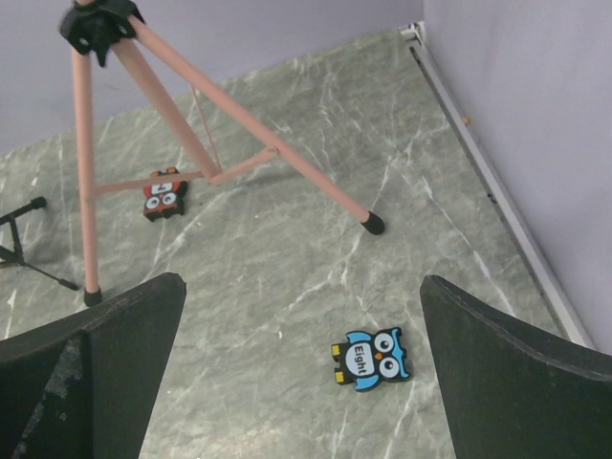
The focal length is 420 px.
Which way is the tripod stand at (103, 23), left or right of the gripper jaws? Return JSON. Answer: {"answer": "left"}
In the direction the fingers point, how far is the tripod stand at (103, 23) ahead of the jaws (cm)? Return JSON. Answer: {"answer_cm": 22.7}
